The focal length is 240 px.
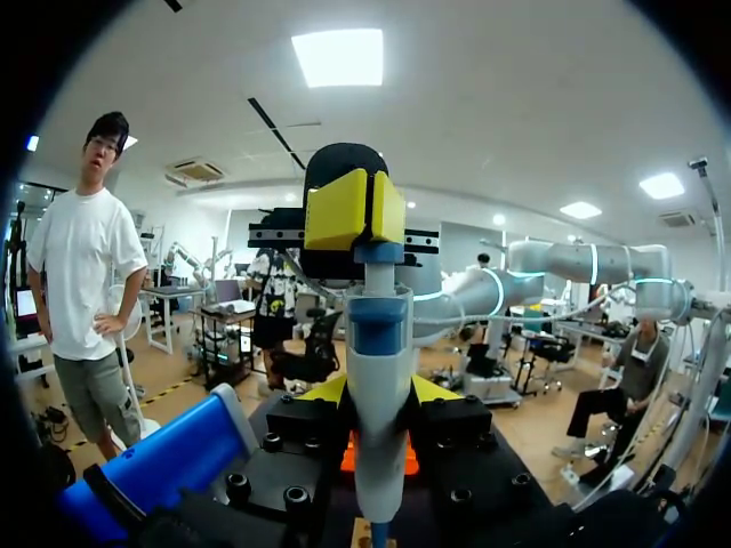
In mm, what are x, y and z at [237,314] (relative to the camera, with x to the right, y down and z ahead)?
(-1132, 233, 1721)

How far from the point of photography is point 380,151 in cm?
261.1

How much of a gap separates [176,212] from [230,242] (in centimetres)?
179.9

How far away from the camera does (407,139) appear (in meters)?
2.28

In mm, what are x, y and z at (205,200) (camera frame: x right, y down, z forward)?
(-3822, -1899, 4147)

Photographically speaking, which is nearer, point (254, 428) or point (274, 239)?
point (274, 239)

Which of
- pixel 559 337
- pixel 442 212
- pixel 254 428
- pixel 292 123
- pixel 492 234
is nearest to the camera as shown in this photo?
pixel 254 428

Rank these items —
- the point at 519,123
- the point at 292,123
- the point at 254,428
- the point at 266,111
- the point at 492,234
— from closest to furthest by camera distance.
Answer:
1. the point at 254,428
2. the point at 519,123
3. the point at 266,111
4. the point at 292,123
5. the point at 492,234

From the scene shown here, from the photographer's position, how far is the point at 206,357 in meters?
1.66

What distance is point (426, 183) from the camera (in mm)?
3515

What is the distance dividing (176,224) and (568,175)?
22.236ft

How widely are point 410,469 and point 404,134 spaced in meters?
2.67

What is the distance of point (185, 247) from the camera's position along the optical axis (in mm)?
4055

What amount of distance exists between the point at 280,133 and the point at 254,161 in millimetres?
974

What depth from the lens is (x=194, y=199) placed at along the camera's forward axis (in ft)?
12.86

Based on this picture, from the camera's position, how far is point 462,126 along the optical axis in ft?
6.08

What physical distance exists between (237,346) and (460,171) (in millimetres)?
3511

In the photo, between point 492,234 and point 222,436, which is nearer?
point 222,436

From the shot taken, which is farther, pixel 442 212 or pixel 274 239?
pixel 442 212

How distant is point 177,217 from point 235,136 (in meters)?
3.04

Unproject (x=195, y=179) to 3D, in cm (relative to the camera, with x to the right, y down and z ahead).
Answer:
(-319.5, -187.0, 308.1)

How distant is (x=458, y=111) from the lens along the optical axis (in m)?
1.62

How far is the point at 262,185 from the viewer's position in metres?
3.61
